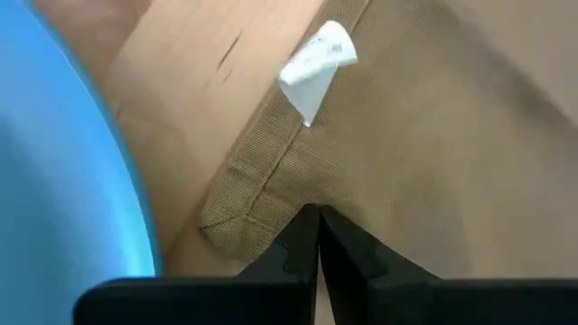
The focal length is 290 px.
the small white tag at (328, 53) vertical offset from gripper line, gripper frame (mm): up by 57
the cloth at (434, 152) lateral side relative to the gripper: right
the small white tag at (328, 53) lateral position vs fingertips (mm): right by 3
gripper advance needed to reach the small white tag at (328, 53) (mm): 18
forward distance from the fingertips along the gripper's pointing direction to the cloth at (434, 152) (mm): 17
